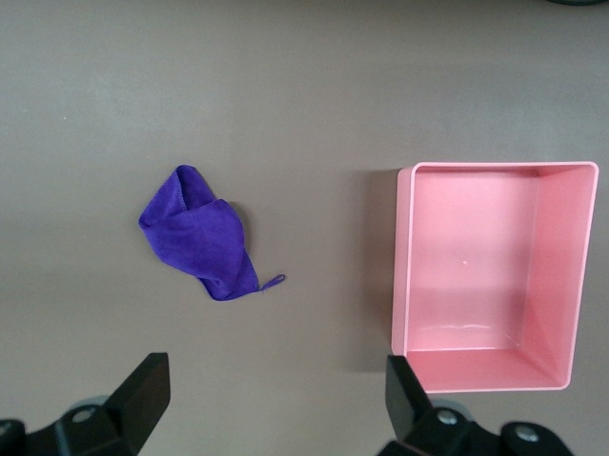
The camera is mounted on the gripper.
Measured from the camera, the spot at [255, 231] is 57.2 centimetres away.
Along the camera's viewing axis, the spot at [503, 29] is 52.5 centimetres out.
The estimated depth of the spot at [513, 379] from the camera is 53.4 centimetres.
The depth of the spot at [140, 247] is 57.3 centimetres.
The range from the camera to the spot at [496, 36] is 52.7 centimetres.
